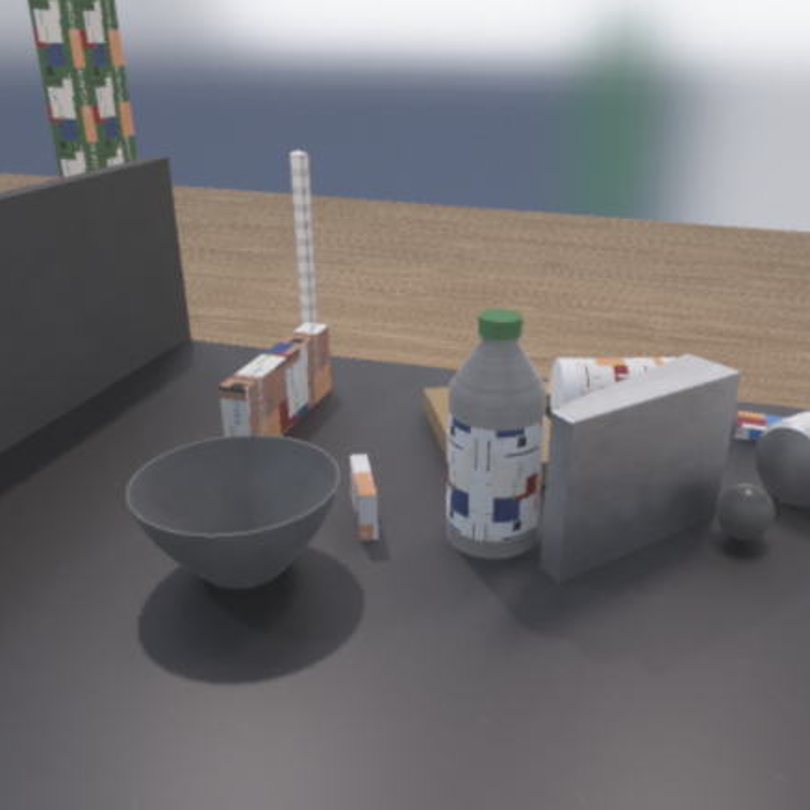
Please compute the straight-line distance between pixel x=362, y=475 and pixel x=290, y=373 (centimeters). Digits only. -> 19.1
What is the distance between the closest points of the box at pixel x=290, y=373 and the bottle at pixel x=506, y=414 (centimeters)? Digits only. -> 19.8
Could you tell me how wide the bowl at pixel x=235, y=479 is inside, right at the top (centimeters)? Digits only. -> 13.7
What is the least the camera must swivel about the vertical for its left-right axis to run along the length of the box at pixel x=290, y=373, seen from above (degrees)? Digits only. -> 72
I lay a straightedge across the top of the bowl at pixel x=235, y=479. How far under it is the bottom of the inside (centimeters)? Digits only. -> 6.2
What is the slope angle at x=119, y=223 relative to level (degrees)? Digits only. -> 90
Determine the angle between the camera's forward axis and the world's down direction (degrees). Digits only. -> 66
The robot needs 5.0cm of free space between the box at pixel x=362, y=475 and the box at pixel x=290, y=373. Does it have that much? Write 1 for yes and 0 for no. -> 1
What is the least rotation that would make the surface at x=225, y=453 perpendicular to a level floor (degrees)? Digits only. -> 19
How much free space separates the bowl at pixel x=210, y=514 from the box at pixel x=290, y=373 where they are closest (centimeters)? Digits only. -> 8.5
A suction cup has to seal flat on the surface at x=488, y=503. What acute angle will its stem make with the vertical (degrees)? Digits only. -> 90
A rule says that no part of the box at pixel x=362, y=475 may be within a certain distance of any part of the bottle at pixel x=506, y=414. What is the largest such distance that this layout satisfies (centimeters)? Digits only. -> 5.2
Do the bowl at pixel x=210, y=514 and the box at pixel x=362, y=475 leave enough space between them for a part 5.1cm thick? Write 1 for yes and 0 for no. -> 0
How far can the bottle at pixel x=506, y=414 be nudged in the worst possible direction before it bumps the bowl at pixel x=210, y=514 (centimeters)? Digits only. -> 7.9
